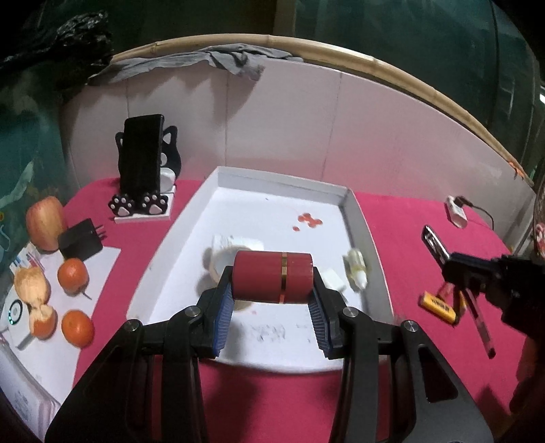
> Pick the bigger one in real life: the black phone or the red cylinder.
the black phone
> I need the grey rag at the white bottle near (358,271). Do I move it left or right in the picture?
right
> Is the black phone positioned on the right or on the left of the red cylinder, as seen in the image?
left
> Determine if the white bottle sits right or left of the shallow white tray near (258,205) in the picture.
right
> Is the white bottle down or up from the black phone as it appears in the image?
down
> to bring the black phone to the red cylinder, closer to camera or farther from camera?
closer
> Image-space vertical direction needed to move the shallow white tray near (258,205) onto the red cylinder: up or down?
down
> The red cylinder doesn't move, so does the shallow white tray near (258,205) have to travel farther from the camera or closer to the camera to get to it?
closer
